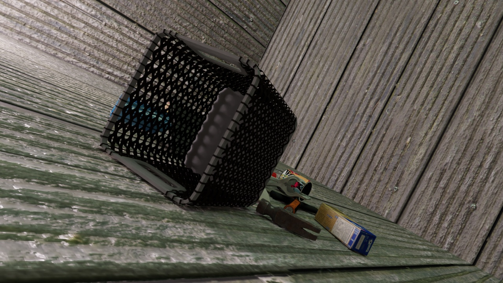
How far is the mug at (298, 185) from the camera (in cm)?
130.1
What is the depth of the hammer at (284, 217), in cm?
88.7
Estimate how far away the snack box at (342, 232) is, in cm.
95.8
